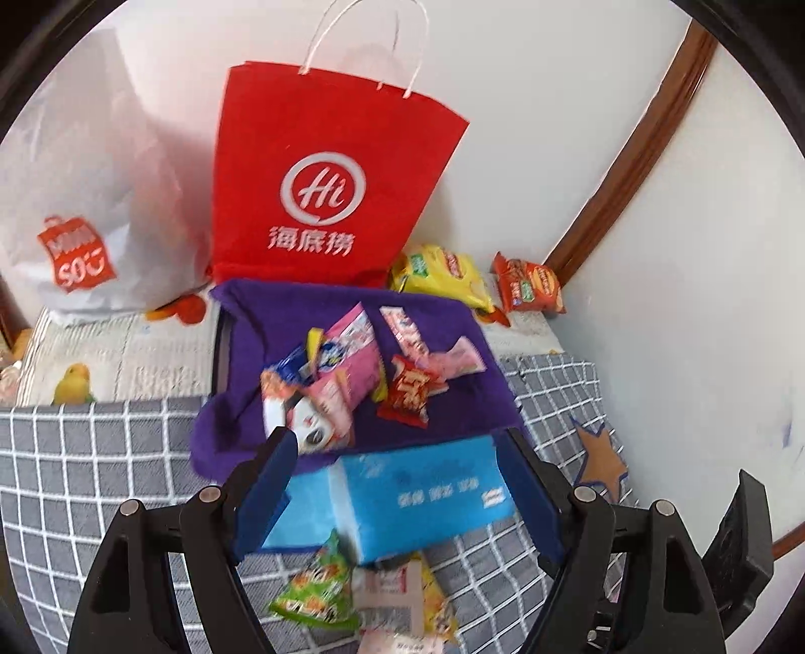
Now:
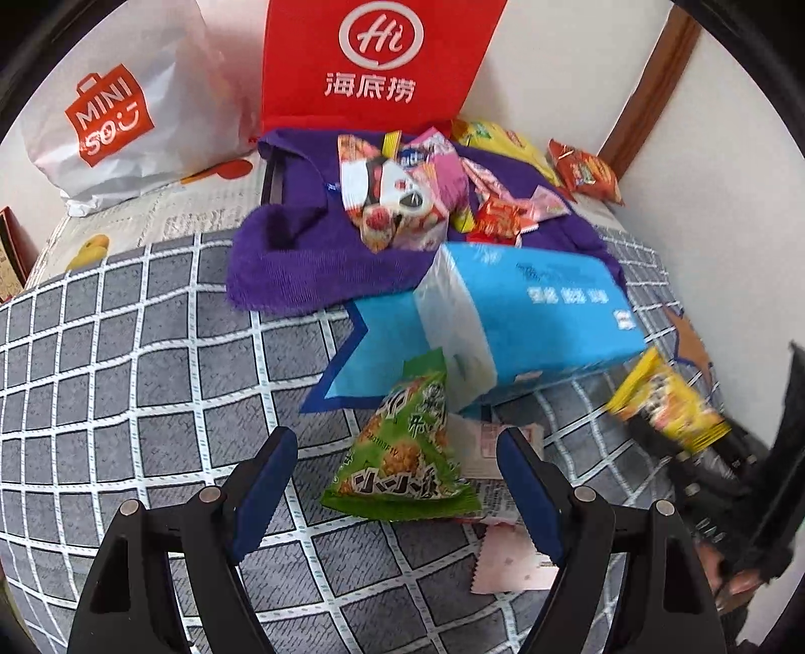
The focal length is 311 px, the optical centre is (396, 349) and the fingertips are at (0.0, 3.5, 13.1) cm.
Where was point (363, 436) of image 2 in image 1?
[297, 584]
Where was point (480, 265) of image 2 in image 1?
[363, 481]
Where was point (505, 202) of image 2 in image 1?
[417, 374]
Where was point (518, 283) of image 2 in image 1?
[391, 493]
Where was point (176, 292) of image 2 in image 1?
[154, 455]
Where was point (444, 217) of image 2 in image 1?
[342, 437]
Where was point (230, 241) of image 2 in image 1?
[189, 413]
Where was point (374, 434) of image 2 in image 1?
[303, 585]
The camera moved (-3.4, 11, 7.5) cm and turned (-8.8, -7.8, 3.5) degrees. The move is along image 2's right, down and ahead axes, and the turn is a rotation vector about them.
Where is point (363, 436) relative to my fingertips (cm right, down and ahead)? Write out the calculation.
Match in image 1: (297, 584)
Lens distortion: too large to triangulate
Depth ~ 13.0 cm
Right of the camera ~ -1.4 cm
Down from the camera ~ 3.8 cm
From the fingertips = (right, down, depth) - fingertips = (-1.4, 3.8, 13.0) - (0.0, 3.5, 13.1) = (-1.4, 0.3, -0.1) cm
Between the fingers? yes
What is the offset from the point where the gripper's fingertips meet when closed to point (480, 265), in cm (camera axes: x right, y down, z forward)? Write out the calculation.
Match in image 1: (363, 481)
Lens distortion: too large to triangulate
Depth ~ 16.1 cm
Right of the camera ~ 4.6 cm
Down from the camera ~ -4.6 cm
From the fingertips = (right, down, depth) - fingertips = (4.6, -4.6, 16.1) - (0.0, 3.5, 13.1) = (4.6, -8.1, 3.0) cm
Between the fingers? no
